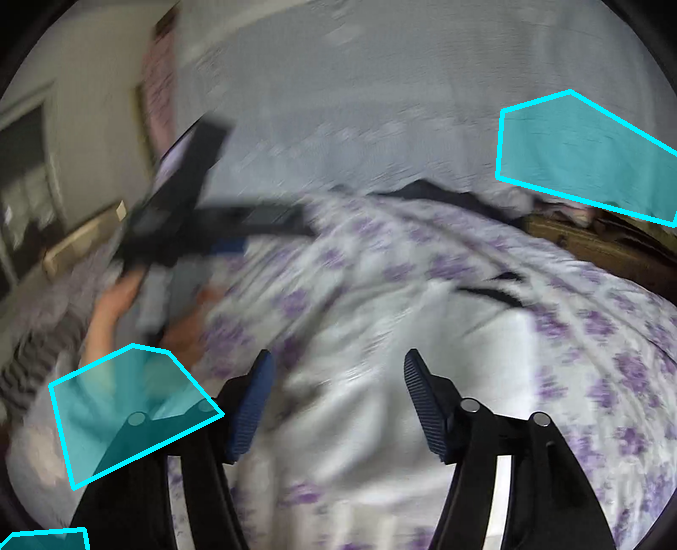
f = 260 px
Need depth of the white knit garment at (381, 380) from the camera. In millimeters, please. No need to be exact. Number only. 213
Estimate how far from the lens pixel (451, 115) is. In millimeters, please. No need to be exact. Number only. 425
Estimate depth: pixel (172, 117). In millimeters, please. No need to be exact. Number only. 705
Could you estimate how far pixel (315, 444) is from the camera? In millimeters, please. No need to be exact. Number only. 173
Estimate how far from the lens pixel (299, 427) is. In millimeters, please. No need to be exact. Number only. 189
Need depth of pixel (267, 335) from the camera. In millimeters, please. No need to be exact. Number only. 275
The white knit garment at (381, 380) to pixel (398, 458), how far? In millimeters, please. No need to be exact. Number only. 71
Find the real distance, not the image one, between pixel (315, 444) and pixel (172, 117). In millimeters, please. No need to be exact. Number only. 1142
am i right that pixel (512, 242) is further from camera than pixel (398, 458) yep
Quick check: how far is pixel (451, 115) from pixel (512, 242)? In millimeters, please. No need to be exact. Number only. 312
